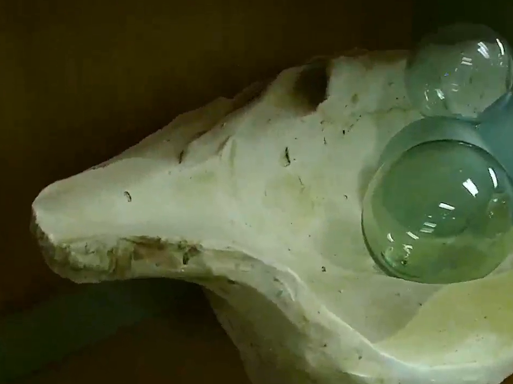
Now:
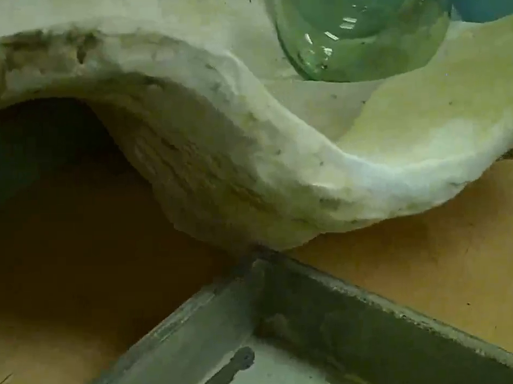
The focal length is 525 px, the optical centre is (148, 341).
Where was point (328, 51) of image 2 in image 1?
[409, 248]
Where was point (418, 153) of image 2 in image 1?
[449, 357]
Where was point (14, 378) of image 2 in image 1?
out of view
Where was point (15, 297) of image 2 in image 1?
out of view
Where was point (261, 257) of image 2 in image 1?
out of view
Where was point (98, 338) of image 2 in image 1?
out of view
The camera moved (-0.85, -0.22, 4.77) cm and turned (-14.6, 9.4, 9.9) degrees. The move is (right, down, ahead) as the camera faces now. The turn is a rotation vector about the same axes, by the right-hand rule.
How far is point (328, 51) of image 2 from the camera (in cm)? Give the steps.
Match in image 1: (409, 248)
Lens distortion: too large to triangulate
Depth ≈ 30.1 cm
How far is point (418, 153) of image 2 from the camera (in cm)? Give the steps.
Match in image 1: (449, 357)
Lens distortion: too large to triangulate
Depth ≈ 17.4 cm
